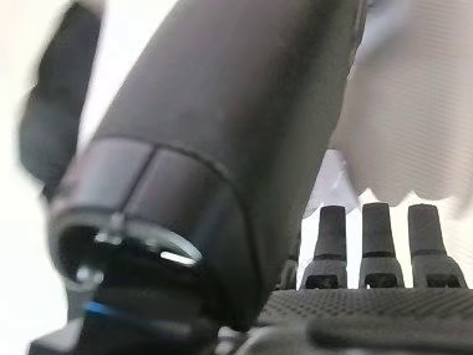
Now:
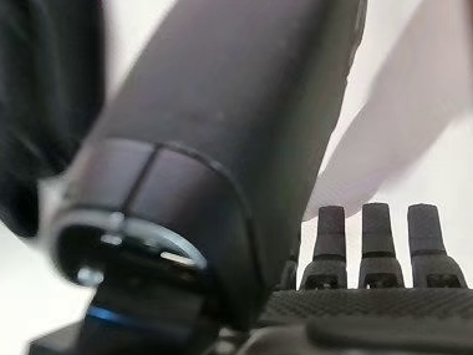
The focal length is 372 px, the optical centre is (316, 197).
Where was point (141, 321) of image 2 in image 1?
on the gripper
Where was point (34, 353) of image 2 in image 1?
on the gripper
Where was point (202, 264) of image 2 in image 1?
on the gripper
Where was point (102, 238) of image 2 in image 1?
on the gripper
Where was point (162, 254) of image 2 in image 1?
on the gripper
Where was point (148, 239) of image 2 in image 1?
on the gripper
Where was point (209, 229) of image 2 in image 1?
on the gripper
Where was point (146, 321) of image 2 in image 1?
on the gripper
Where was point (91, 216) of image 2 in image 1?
on the gripper
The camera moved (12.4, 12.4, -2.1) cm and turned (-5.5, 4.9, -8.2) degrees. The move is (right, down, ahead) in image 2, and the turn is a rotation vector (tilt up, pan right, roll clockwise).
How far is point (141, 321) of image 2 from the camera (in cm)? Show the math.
In image 1: it moves with the camera, so can't triangulate
Estimated depth ≈ 5.2 cm
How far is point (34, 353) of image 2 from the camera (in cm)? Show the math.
In image 1: it moves with the camera, so can't triangulate
Estimated depth ≈ 5.5 cm
